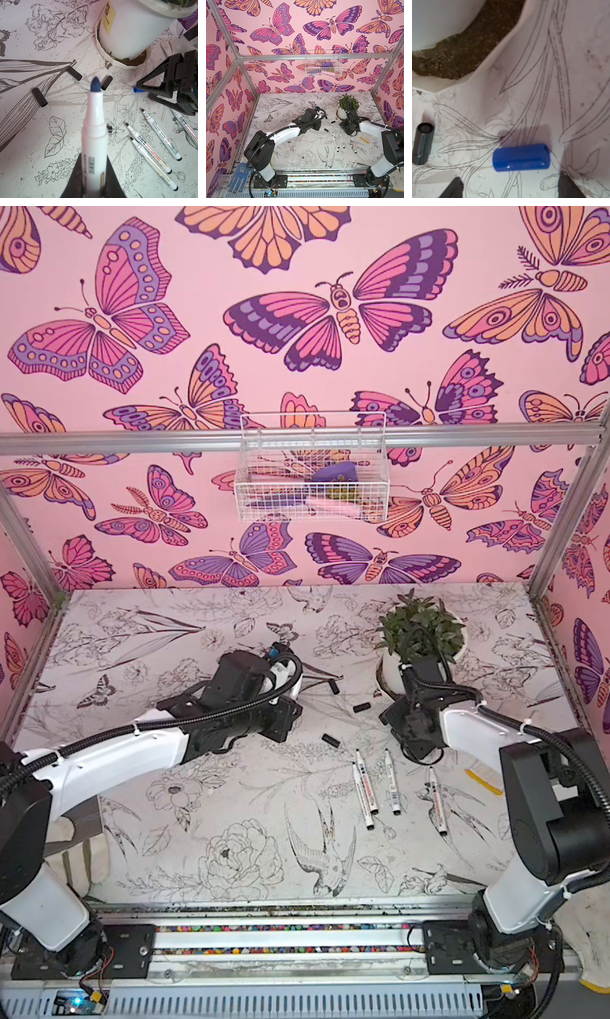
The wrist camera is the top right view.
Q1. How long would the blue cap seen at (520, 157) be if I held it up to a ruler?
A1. At full length, the blue cap seen at (520, 157) measures close to 3.7 centimetres.

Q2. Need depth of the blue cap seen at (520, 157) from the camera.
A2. Along the camera's viewing axis, the blue cap seen at (520, 157) is 10.1 centimetres out.

